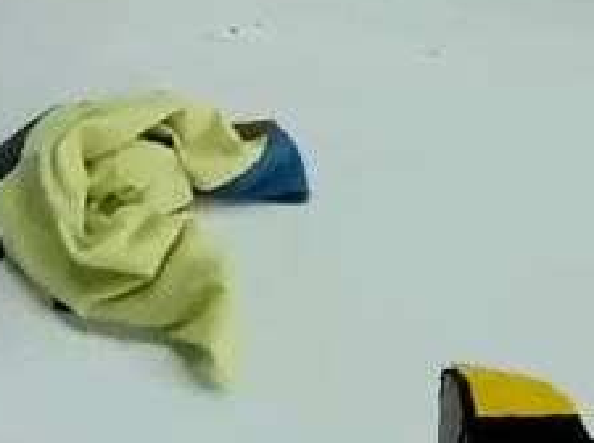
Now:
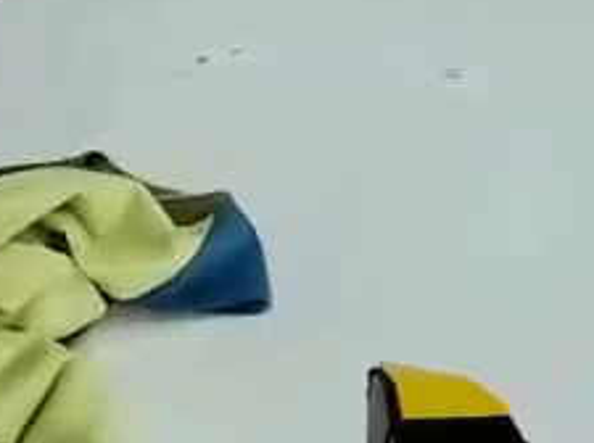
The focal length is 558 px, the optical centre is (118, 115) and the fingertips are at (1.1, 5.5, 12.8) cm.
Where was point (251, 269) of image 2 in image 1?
[295, 172]
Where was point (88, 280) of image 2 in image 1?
[185, 173]
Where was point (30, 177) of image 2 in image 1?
[131, 99]
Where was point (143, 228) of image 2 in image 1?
[220, 140]
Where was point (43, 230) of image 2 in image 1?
[153, 135]
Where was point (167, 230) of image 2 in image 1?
[236, 143]
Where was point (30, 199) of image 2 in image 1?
[146, 110]
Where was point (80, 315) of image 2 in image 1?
[180, 197]
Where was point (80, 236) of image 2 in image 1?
[178, 141]
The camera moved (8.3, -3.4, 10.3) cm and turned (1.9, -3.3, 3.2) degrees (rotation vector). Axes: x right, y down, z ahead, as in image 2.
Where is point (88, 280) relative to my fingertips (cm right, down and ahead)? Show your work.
In image 1: (185, 173)
Lens distortion: small
Without the rotation = (185, 173) rotated by (-1.9, 3.3, -3.2) degrees = (222, 188)
Shift in x = 222 − 88 = 134 px
Pixels from centre = 222 − 118 = 104 px
Depth = (focal length × move right − pixels from centre × move ahead) / shift = (558 × 8.3 − 104 × 10.3) / 134 = (4631.4 − 1071.2) / 134 = 3560.2 / 134 = 26.6 cm
Right of the camera ≈ -1.5 cm
Down from the camera ≈ 8.2 cm
Offset = (right, down, depth) − fingertips = (-1.5, 8.2, 26.6) − (1.1, 5.5, 12.8) = (-2.6, 2.7, 13.8) cm
Between the fingers? no
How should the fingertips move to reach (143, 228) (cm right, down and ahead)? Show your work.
In image 1: (220, 140)
Lens distortion: small
Without the rotation = (220, 140) rotated by (-1.9, 3.3, -3.2) degrees = (256, 152)
Shift in x = 256 − 143 = 113 px
Pixels from centre = 256 − 118 = 138 px
Depth = (focal length × move right − pixels from centre × move ahead) / shift = (558 × 8.3 − 138 × 10.3) / 113 = (4631.4 − 1421.4) / 113 = 3210 / 113 = 28.4 cm
Right of the camera = (x − centre x) × depth / focal length = (143 − 118) × 28.4 / 558 = 1.3 cm
Down from the camera = (y − centre y) × depth / focal length = (228 − 115) × 28.4 / 558 = 5.8 cm
Offset = (right, down, depth) − fingertips = (1.3, 5.8, 28.4) − (1.1, 5.5, 12.8) = (0.2, 0.3, 15.6) cm
Between the fingers? no
